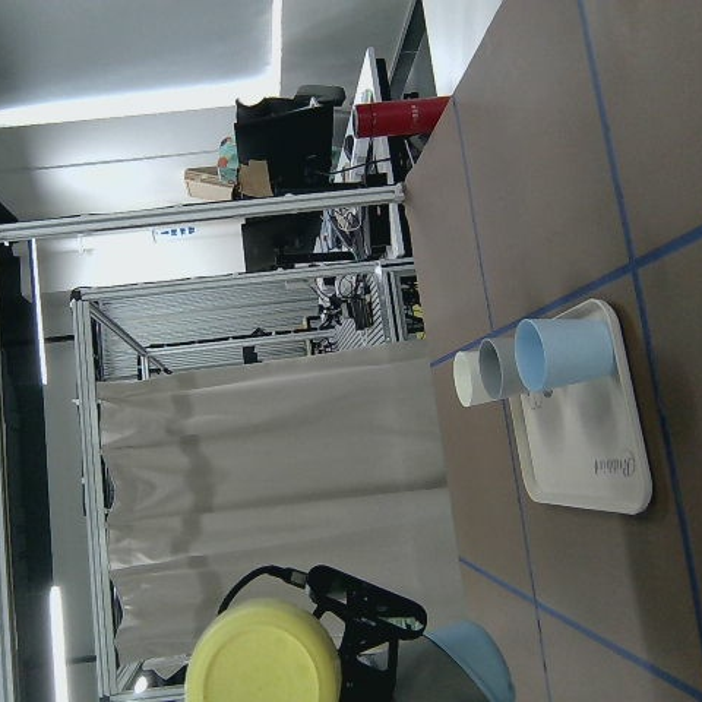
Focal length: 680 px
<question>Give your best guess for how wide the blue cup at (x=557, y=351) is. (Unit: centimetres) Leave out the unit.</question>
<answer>6.6</answer>
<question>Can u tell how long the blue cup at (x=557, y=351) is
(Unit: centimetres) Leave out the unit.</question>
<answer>9.6</answer>
